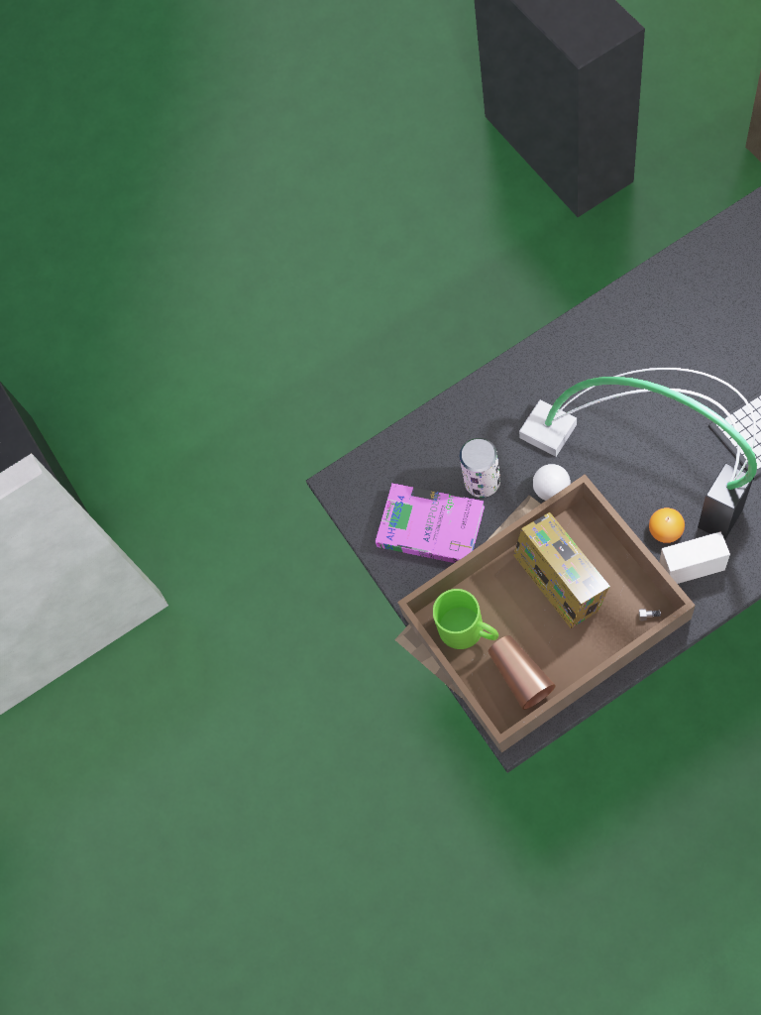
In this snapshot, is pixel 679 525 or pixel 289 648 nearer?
pixel 679 525

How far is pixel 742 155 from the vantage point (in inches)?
139.73

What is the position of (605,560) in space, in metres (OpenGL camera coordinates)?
(0.398, -0.094, -2.186)

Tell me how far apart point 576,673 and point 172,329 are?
192.5 cm

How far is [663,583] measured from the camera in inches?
82.93

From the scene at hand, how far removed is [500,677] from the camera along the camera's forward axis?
2.132m

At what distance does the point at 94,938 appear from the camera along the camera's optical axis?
2955mm

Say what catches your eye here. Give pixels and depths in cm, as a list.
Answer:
- book (429, 523): 223.6 cm
- ball (550, 481): 219.2 cm

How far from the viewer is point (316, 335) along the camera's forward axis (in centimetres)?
351.7

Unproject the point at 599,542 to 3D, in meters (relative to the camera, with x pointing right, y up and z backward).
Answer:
(0.390, -0.063, -2.200)

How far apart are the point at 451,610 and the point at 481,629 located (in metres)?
0.072

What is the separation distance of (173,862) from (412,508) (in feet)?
4.157

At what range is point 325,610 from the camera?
319.4 centimetres

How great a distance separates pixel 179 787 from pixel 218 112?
6.886 feet

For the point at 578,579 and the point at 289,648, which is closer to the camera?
the point at 578,579

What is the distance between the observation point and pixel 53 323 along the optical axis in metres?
3.662

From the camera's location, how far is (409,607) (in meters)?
2.156

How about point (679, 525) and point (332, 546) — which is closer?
point (679, 525)
